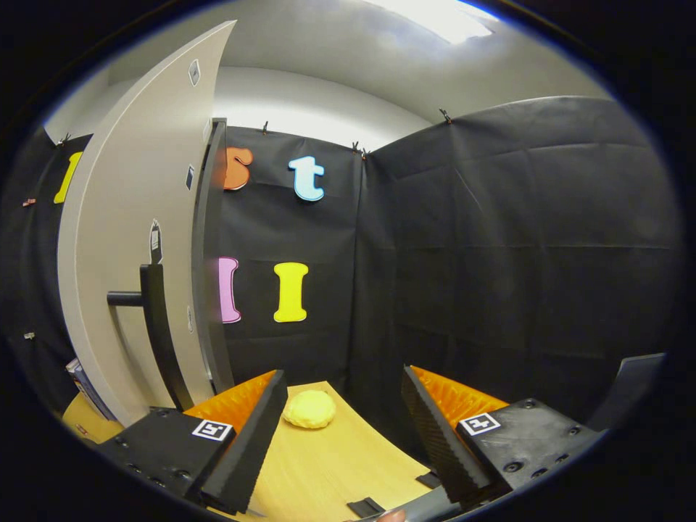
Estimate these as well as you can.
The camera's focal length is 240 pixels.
Question: What's the camera's distance to the surface at 359,226?
1: 180.3 cm
2: 105.7 cm
Answer: 2: 105.7 cm

Question: Find the distance between the surface at 481,293 and the camera.
1: 113.6 cm
2: 54.5 cm
3: 26.1 cm
4: 237.0 cm
Answer: 2: 54.5 cm

Question: The surface at 321,162 is how far from the camera?
1: 99.6 cm
2: 168.9 cm
Answer: 1: 99.6 cm

